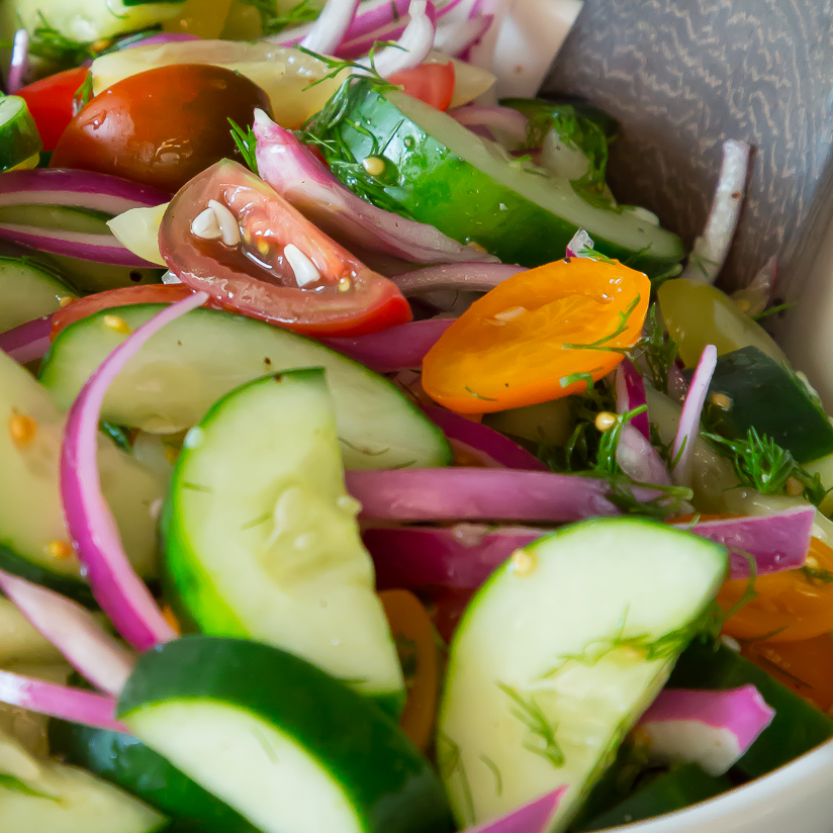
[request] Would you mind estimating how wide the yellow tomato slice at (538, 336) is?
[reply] To grasp the yellow tomato slice at (538, 336), the gripper must open about 1.7 cm.
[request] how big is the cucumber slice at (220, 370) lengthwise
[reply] The longest visible dimension of the cucumber slice at (220, 370) is 5.0 cm.
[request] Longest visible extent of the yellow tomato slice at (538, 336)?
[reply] At its longest, the yellow tomato slice at (538, 336) measures roughly 3.2 cm.
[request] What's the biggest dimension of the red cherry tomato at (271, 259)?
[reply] The longest side of the red cherry tomato at (271, 259) is approximately 3.4 cm.
